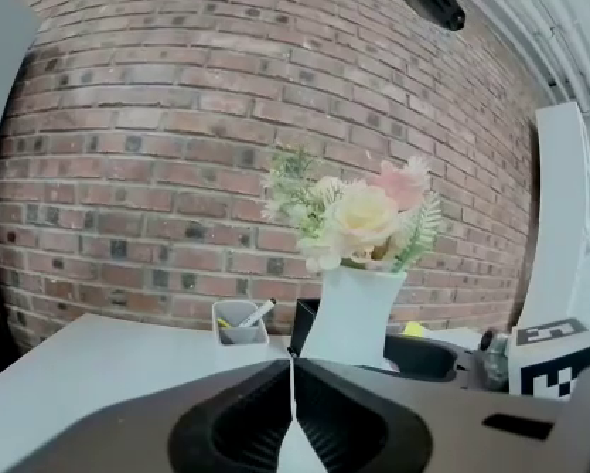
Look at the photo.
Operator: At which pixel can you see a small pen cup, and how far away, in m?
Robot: (239, 315), 0.423 meters
